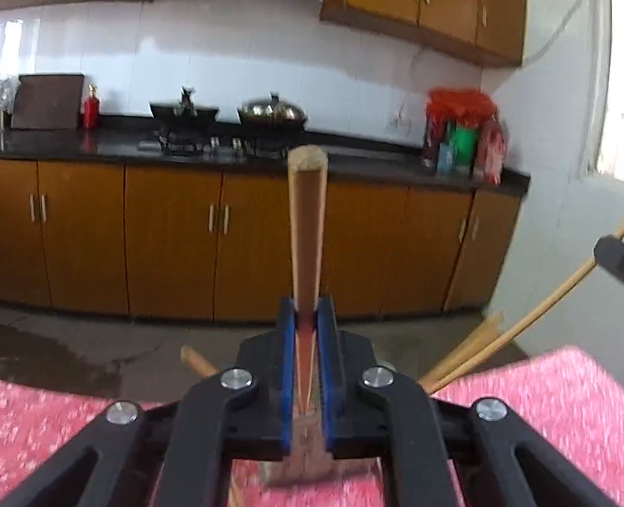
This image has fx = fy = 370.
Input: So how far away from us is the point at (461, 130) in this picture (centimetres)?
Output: The camera is 188.6 centimetres from the point at (461, 130).
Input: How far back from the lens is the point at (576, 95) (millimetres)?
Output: 1365 millimetres.
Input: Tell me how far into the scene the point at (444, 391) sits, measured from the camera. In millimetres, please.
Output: It's 549 millimetres away.
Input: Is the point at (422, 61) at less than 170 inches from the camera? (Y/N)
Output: Y.
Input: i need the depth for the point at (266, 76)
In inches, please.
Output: Its depth is about 68.1 inches.
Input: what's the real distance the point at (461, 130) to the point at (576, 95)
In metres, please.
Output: 0.712 metres
